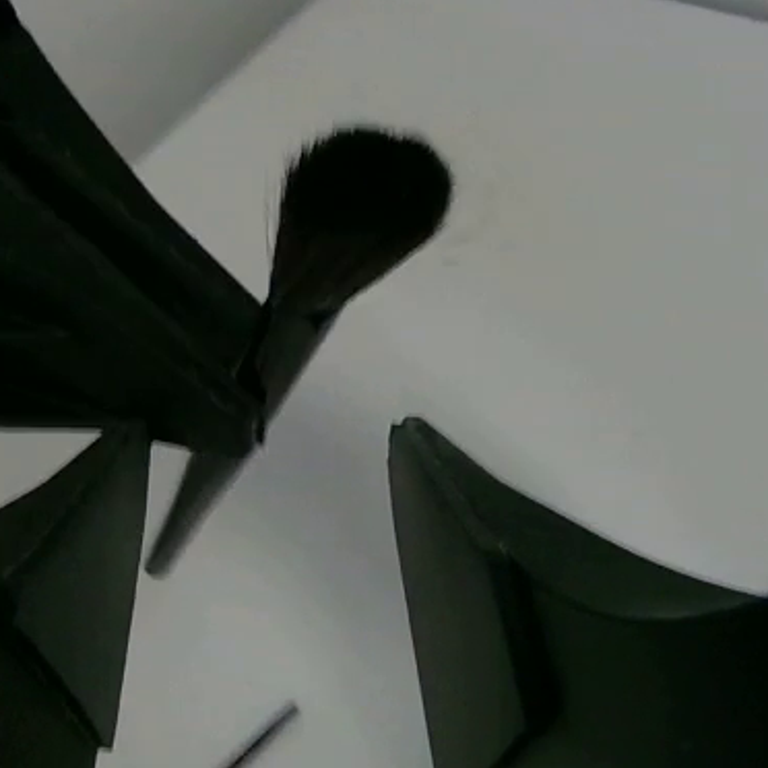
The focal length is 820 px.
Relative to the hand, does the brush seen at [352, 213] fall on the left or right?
right
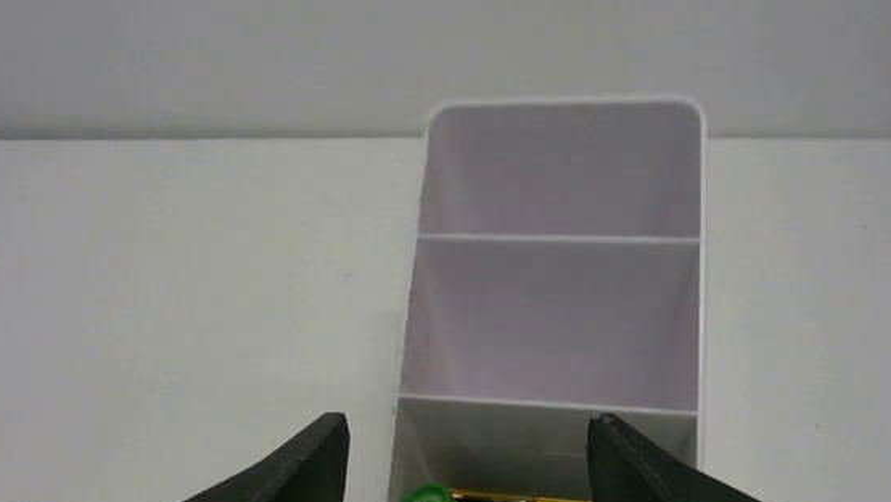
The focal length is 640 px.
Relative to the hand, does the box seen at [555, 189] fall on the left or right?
right
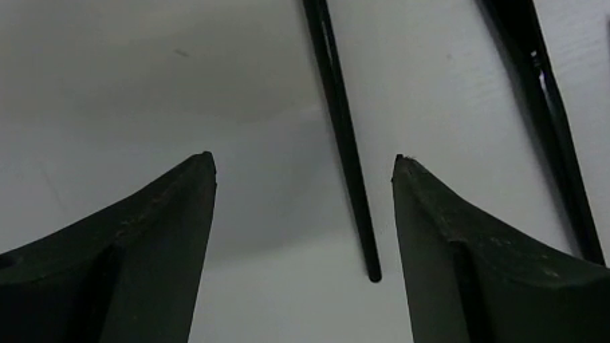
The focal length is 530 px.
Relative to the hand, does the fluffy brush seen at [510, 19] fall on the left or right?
right
